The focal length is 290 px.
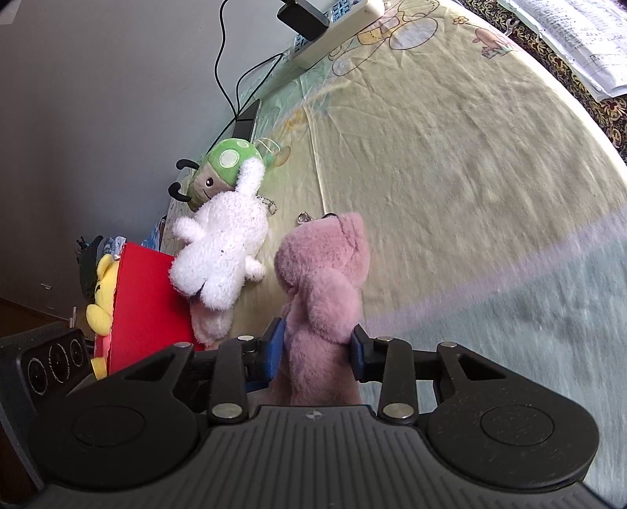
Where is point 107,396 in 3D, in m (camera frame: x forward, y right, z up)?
(0.049, -0.048, -0.033)

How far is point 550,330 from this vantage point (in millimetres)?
110

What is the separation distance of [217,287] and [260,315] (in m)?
0.063

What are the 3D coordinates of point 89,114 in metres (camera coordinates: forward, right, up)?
(0.524, -0.582, 0.363)

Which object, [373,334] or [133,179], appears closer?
[373,334]

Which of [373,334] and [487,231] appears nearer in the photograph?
[487,231]

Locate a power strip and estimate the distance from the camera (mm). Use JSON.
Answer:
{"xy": [333, 37], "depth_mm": 332}

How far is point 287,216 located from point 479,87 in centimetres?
22.5

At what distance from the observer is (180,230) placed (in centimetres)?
24.9

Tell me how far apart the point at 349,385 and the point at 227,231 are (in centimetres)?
19.6

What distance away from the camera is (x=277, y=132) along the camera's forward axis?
15.09 inches

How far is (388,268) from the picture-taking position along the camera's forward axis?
19.9 cm

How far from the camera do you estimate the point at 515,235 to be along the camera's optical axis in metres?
0.139

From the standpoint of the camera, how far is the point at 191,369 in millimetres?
79

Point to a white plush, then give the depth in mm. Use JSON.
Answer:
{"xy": [221, 250], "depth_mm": 253}

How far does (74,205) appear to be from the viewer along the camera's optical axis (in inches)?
31.23

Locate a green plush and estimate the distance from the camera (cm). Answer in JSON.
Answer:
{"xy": [225, 166], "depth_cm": 32.1}

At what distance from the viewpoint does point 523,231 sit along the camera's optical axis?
0.445 feet

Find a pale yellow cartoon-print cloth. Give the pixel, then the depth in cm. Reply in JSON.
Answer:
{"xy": [450, 148], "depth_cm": 18.6}

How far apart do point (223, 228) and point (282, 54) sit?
45.7cm

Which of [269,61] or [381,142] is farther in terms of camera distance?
[269,61]
